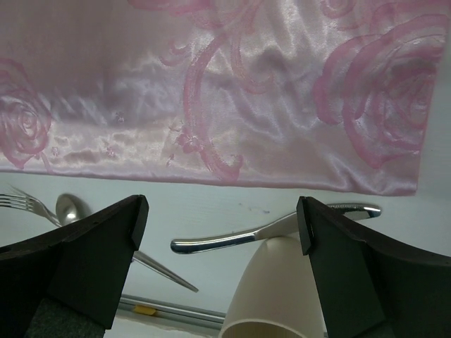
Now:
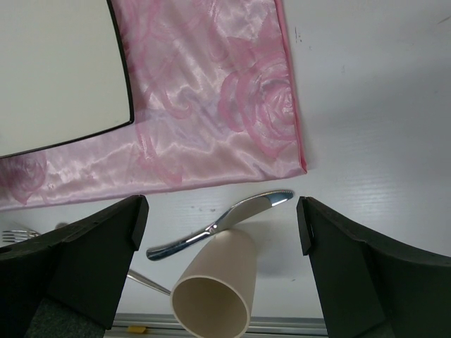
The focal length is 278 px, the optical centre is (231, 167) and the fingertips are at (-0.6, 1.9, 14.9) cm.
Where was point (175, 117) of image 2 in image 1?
[245, 90]
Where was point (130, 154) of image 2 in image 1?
[170, 129]
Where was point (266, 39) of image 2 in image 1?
out of view
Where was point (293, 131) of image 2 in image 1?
[420, 138]
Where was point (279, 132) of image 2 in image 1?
[395, 136]
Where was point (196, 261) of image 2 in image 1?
[244, 289]
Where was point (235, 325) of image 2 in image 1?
out of view
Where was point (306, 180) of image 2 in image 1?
[410, 202]
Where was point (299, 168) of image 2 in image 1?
[410, 188]
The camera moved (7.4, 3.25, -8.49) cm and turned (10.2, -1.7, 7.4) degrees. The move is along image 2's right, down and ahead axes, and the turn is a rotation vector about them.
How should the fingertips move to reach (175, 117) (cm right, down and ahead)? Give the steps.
Same point in image 1: (245, 90)
Lens distortion: small
With the camera's turn undone = (245, 90) rotated by (-10.2, 1.7, -7.4) degrees = (246, 139)
Parallax in x = 246 − 175 = 71 px
Pixels from centre = 246 − 231 = 15 px
Depth = (focal length × move right − pixels from centre × move ahead) ÷ parallax = (278 × 7.4 − 15 × (-8.49)) ÷ 71 = (2057.2 − (-127.35)) ÷ 71 = 2184.55 ÷ 71 = 30.8 cm
Right of the camera = (x − centre x) × depth ÷ focal length = (175 − 231) × 30.8 ÷ 278 = -6.2 cm
Down from the camera = (y − centre y) × depth ÷ focal length = (117 − 167) × 30.8 ÷ 278 = -5.5 cm
From the fingertips = (right, down, depth) − fingertips = (-6.2, -5.5, 30.8) − (-0.6, 1.9, 14.9) = (-5.6, -7.4, 15.9) cm
Is that point where the fingertips would close? no
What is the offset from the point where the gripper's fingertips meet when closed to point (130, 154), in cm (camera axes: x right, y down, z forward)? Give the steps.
Same point in image 1: (170, 129)
Lens distortion: small
With the camera's turn undone = (170, 129) rotated by (-10.2, 1.7, -7.4) degrees = (178, 186)
Parallax in x = 178 − 130 = 48 px
Pixels from centre = 178 − 231 = -53 px
Depth = (focal length × move right − pixels from centre × move ahead) ÷ parallax = (278 × 7.4 − (-53) × (-8.49)) ÷ 48 = (2057.2 − 449.97) ÷ 48 = 1607.23 ÷ 48 = 33.5 cm
Right of the camera = (x − centre x) × depth ÷ focal length = (130 − 231) × 33.5 ÷ 278 = -12.2 cm
Down from the camera = (y − centre y) × depth ÷ focal length = (154 − 167) × 33.5 ÷ 278 = -1.6 cm
From the fingertips = (right, down, depth) − fingertips = (-12.2, -1.6, 33.5) − (-0.6, 1.9, 14.9) = (-11.6, -3.5, 18.6) cm
Is that point where the fingertips would close? no
